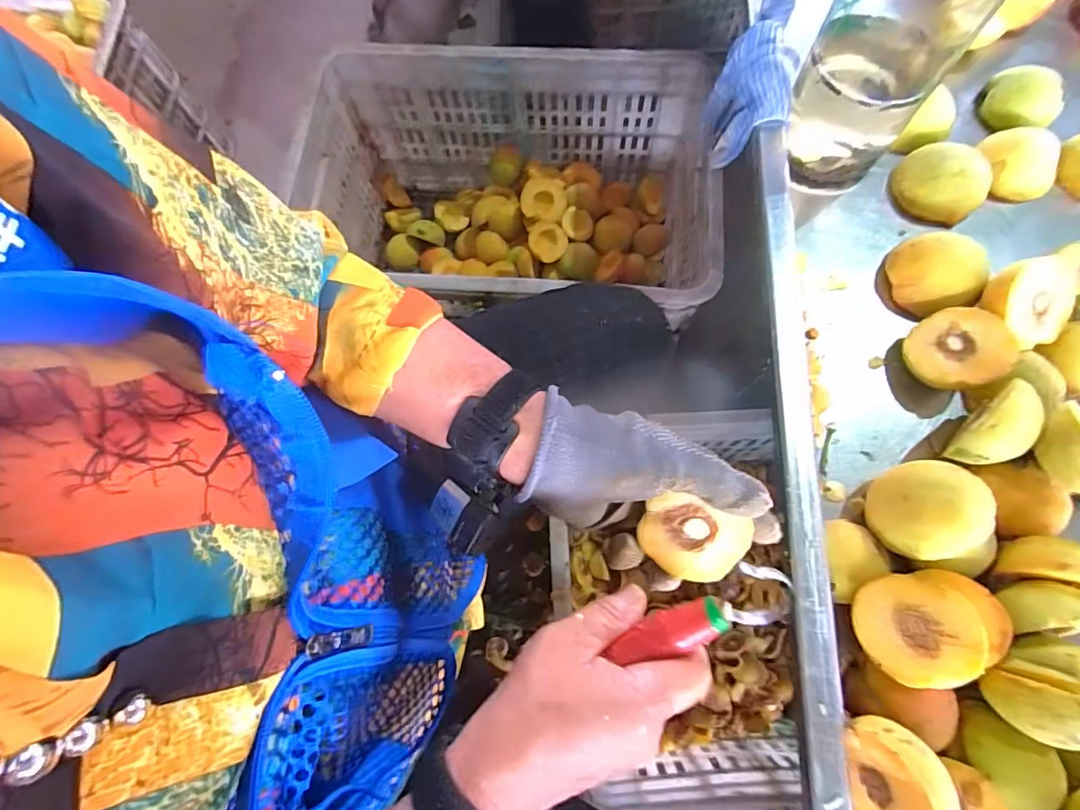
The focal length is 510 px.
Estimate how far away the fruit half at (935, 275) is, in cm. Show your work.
Edge pixels: (881, 271), (989, 271)
Actual size ≈ 8.3 cm
Apparent size = 989 - 881 = 108 px
Depth = focal length * actual size / apparent size = 510 * 8.3 / 108 = 39.2 cm
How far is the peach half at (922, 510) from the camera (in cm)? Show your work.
Edge pixels: (863, 510), (997, 510)
Actual size ≈ 8.5 cm
Apparent size = 997 - 863 = 134 px
Depth = focal length * actual size / apparent size = 510 * 8.5 / 134 = 32.4 cm
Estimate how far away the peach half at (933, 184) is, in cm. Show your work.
Edge pixels: (887, 184), (991, 184)
Actual size ≈ 8.4 cm
Apparent size = 991 - 887 = 104 px
Depth = focal length * actual size / apparent size = 510 * 8.4 / 104 = 41.2 cm
